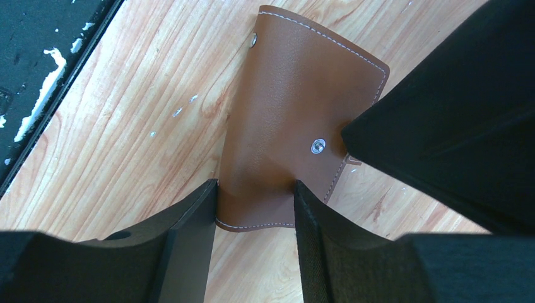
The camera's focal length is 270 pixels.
the brown leather card holder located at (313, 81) L/R of the jaws - right
the brown leather card holder forward distance from tips along the gripper's pointing direction - 0.027 meters
